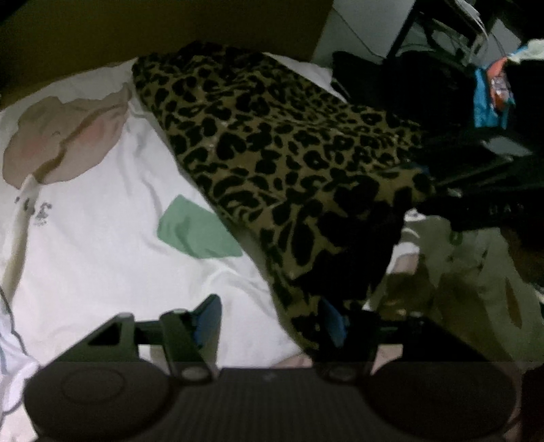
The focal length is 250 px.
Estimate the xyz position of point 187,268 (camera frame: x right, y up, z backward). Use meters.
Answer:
(-0.060, -0.026, -0.174)

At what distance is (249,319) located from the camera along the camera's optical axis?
166 millimetres

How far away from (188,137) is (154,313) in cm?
14.6

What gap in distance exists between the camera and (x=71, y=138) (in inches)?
8.67

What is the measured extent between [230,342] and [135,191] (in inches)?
5.86

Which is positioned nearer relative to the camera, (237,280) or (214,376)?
(214,376)

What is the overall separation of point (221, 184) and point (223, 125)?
0.060 meters

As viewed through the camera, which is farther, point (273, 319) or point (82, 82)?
point (82, 82)

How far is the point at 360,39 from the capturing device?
16.94 inches

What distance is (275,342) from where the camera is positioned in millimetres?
161

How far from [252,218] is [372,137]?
18.4 cm

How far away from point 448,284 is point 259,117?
0.826 feet

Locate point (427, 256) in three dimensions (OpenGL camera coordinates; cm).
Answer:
(14.7, -2.2, -20.4)

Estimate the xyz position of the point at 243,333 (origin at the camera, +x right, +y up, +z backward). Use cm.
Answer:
(-1.8, -6.8, -16.0)

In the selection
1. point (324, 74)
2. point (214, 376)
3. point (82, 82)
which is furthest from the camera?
point (324, 74)

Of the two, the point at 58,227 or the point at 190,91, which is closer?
the point at 58,227

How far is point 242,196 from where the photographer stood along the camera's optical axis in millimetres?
189

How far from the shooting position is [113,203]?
0.188m

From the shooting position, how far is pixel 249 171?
0.199 metres

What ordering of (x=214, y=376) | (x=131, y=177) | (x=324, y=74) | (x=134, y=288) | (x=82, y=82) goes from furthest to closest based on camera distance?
1. (x=324, y=74)
2. (x=82, y=82)
3. (x=131, y=177)
4. (x=134, y=288)
5. (x=214, y=376)

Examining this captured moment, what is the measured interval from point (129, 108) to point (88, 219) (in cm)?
16.2

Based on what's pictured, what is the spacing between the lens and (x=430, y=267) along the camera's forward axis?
7.92 inches

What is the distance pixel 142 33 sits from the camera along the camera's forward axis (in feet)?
1.089
